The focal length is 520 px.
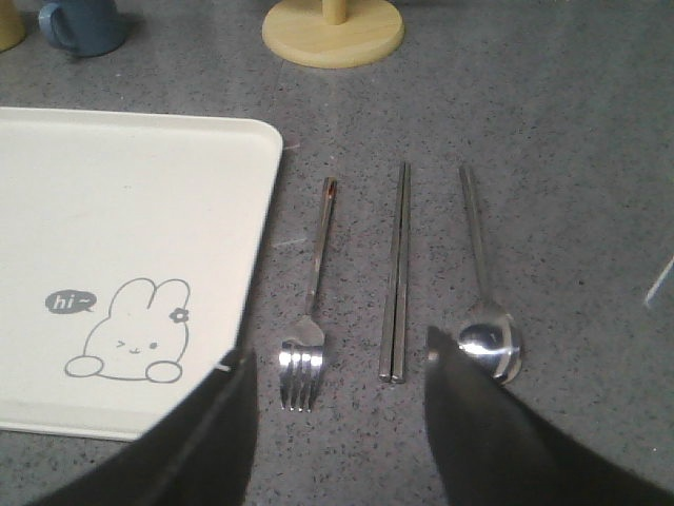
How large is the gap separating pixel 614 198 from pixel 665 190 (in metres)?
0.041

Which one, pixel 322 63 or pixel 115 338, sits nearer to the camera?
pixel 115 338

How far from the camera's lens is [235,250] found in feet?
1.162

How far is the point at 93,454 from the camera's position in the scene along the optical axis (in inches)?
10.56

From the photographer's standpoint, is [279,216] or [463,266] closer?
[463,266]

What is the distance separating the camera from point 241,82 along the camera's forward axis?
1.607ft

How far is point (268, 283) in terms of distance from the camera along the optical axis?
337 millimetres

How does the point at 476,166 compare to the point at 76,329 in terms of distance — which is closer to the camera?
the point at 76,329

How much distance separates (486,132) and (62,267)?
13.31 inches

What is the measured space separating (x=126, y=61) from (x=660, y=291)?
49.7 centimetres

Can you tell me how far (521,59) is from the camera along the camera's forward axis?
1.673 feet

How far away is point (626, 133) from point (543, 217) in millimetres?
132

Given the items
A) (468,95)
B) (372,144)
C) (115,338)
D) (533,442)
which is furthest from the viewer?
(468,95)

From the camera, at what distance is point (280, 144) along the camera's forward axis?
410mm

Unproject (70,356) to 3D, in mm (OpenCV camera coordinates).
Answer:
(-153, 67, 304)

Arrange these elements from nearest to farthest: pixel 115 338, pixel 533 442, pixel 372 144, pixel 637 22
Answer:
pixel 533 442, pixel 115 338, pixel 372 144, pixel 637 22

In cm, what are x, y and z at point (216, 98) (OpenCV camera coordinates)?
(-10.7, -12.9, 47.3)

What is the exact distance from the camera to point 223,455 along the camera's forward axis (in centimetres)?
8.5

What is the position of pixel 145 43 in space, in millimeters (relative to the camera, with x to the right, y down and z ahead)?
(-194, -203, 540)

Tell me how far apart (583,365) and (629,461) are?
53 millimetres

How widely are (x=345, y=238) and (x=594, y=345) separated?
0.166 metres

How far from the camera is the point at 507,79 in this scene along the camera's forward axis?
48.7 centimetres

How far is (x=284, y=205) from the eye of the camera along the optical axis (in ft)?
1.258
